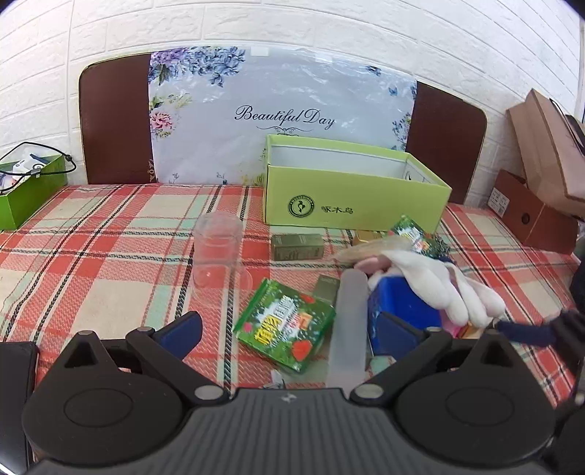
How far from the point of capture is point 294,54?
37.1 centimetres

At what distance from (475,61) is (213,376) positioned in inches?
28.35

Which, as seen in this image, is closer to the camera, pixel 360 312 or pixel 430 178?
pixel 360 312

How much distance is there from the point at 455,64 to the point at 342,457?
0.647 meters

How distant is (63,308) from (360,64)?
0.562 meters

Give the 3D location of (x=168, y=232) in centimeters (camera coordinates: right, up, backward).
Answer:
(-16.1, 2.1, -34.0)

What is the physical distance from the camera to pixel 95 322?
0.691 feet

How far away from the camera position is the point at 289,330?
0.212 m

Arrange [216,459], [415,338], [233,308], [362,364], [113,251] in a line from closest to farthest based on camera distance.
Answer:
1. [216,459]
2. [415,338]
3. [362,364]
4. [233,308]
5. [113,251]

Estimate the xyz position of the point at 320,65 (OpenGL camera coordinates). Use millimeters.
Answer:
(55, 307, -383)

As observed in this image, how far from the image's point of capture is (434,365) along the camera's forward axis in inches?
2.94

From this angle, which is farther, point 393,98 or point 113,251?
point 393,98

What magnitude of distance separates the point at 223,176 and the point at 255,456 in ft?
1.623

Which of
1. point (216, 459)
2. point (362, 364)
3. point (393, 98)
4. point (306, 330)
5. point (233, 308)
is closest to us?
point (216, 459)

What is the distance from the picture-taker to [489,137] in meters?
0.490

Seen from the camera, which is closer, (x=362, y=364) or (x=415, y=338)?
(x=415, y=338)

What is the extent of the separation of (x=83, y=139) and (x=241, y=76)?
1.134 feet

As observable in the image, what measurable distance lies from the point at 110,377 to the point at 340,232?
1.158 ft

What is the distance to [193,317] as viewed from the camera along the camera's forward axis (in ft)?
0.399

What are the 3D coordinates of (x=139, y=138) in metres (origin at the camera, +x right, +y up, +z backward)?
(-0.275, 0.202, -0.420)

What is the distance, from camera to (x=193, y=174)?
0.479 m

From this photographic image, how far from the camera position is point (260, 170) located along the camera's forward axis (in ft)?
1.605

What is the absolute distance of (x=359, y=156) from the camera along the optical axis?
0.478 m
